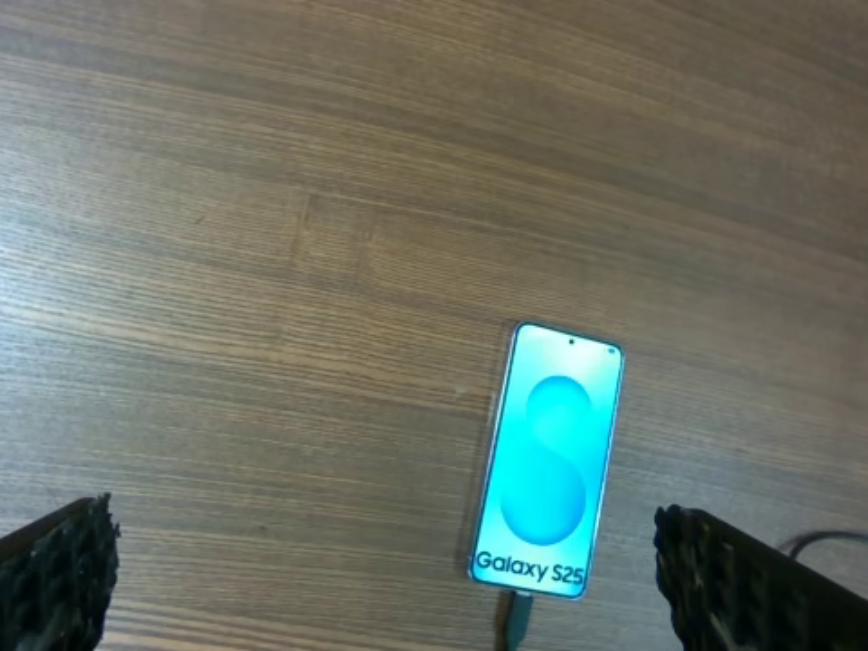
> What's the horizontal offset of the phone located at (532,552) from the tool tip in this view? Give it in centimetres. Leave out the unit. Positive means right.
7.4
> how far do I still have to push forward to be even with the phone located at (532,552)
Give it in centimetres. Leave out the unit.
16.4
